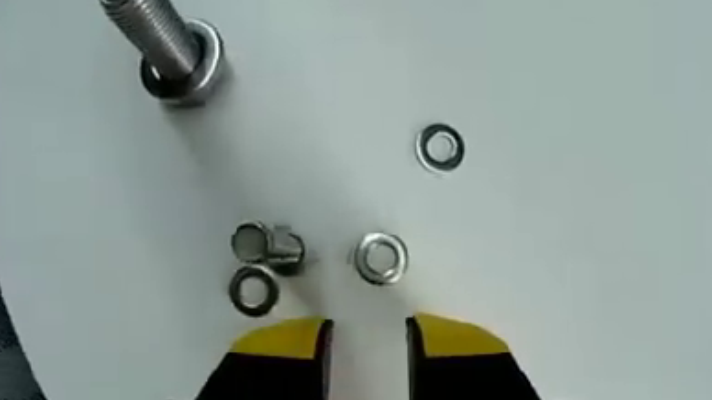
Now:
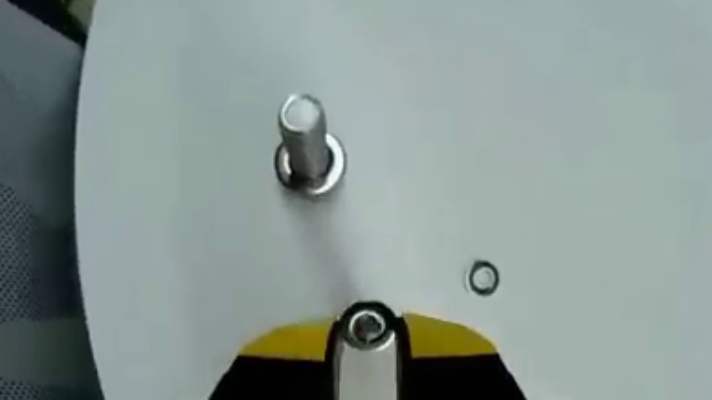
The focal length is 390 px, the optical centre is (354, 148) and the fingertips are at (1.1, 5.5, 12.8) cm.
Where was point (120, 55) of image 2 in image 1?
[5, 45]
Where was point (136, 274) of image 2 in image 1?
[48, 258]
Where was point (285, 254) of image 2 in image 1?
[183, 177]
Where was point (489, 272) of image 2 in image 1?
[448, 138]
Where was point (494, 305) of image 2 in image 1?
[463, 182]
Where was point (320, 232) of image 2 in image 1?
[217, 134]
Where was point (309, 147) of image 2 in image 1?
[153, 25]
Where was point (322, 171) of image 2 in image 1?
[194, 61]
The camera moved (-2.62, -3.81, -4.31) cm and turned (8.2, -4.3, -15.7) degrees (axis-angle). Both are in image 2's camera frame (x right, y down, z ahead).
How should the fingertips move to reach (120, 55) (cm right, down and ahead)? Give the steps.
In image 1: (5, 45)
Lens distortion: too large to triangulate
Estimated depth: about 24.2 cm
Right of the camera: about -17.1 cm
Down from the camera: about -6.8 cm
Offset = (right, down, depth) - fingertips = (-17.1, -6.8, 24.2) - (1.1, 5.5, 12.8) = (-18.2, -12.3, 11.4) cm
Between the fingers? no
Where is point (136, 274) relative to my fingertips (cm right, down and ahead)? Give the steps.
In image 1: (48, 258)
Lens distortion: too large to triangulate
Estimated depth: about 18.2 cm
Right of the camera: about -12.0 cm
Down from the camera: about 6.9 cm
Offset = (right, down, depth) - fingertips = (-12.0, 6.9, 18.2) - (1.1, 5.5, 12.8) = (-13.1, 1.4, 5.4) cm
Between the fingers? no
